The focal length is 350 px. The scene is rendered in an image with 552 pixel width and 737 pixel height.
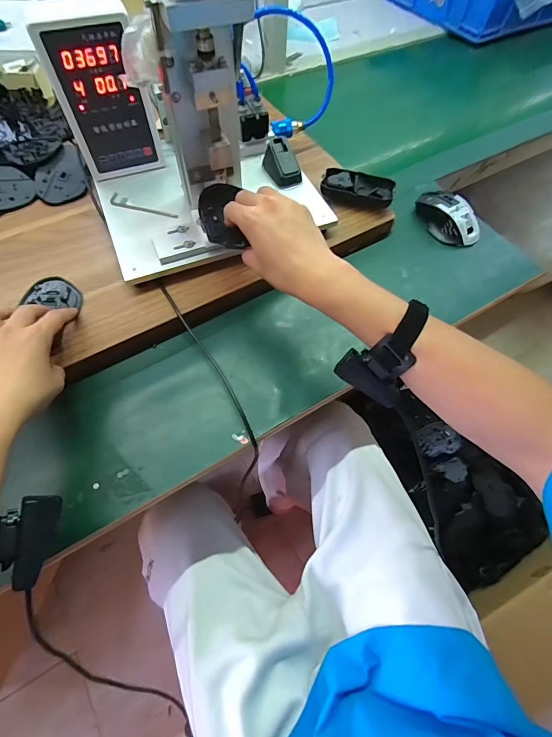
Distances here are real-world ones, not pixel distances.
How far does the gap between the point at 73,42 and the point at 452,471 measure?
893 millimetres

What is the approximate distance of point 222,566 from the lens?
1.580 ft

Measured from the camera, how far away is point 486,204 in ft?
3.54

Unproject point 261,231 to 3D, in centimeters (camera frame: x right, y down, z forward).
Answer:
(-1.4, -13.4, 34.7)

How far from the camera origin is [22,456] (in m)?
0.42

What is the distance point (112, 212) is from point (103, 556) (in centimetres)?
91.1

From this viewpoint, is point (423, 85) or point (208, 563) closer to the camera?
point (208, 563)

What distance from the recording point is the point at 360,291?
328 mm

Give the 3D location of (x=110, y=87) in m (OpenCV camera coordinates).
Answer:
(-0.208, -0.351, 0.444)

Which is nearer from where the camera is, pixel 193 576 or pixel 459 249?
pixel 193 576

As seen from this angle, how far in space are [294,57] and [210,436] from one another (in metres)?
0.93

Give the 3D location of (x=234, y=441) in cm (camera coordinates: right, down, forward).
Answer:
(-4.7, 8.4, 40.7)

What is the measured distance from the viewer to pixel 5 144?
0.56 metres

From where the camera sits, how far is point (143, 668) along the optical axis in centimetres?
91.8

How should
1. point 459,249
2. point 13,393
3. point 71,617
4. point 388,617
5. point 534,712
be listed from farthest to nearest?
point 71,617 → point 534,712 → point 459,249 → point 388,617 → point 13,393

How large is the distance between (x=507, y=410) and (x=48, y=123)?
817mm

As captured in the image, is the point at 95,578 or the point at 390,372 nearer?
the point at 390,372

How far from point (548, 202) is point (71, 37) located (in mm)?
1074

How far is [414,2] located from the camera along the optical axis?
952 mm

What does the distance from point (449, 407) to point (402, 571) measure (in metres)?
0.26

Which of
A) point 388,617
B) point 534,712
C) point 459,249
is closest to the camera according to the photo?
point 388,617

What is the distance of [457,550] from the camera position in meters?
0.79

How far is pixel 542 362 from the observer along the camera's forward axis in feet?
4.98
